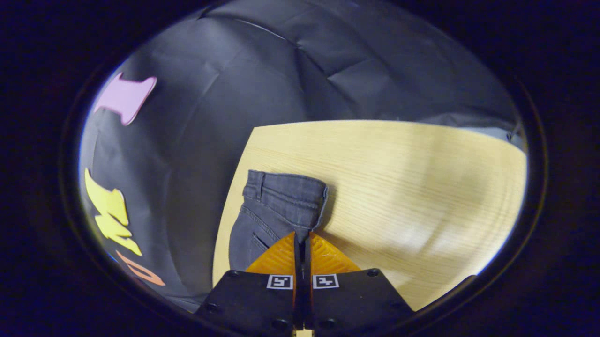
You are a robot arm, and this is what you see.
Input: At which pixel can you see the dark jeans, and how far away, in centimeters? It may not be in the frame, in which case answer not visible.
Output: (x=276, y=206), 16.8 centimeters
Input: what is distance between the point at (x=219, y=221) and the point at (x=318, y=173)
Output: 40.0 centimeters
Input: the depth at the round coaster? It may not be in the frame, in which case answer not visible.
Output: not visible
